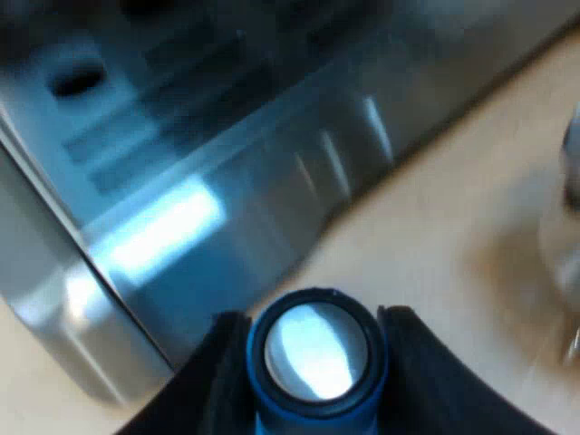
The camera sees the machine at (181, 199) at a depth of 152 mm.
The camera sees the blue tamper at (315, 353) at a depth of 96 mm.
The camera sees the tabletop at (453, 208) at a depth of 210 mm.
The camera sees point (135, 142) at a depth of 162 mm.
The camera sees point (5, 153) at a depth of 165 mm.
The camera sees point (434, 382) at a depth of 85 mm.
